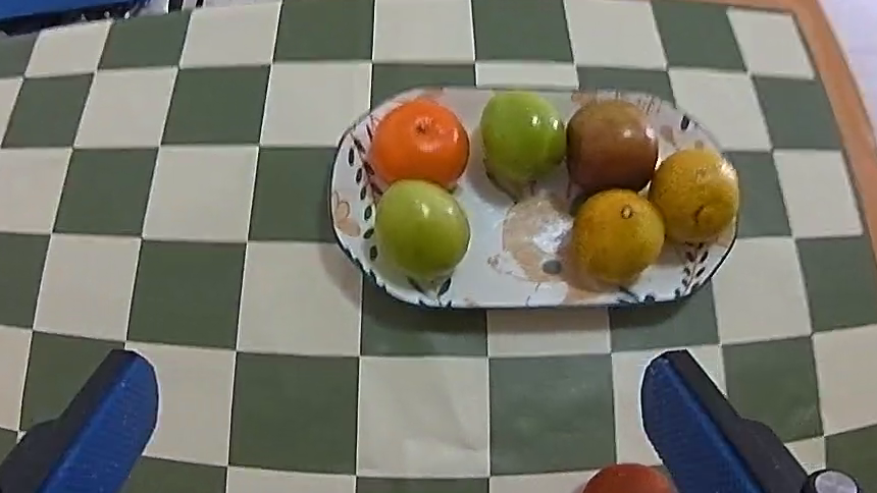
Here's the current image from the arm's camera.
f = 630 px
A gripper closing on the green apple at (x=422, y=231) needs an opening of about 5 cm.
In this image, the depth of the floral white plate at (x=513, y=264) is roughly 39 cm.
